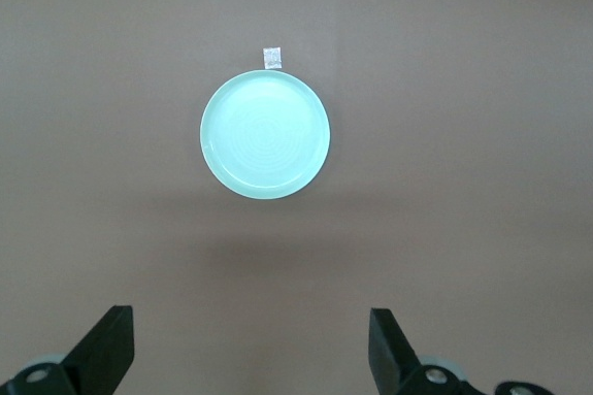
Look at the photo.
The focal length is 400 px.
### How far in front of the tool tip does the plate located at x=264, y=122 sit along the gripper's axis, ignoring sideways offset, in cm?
approximately 43.3 cm

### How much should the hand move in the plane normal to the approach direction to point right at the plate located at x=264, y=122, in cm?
left by 1.0 cm and up by 8.8 cm

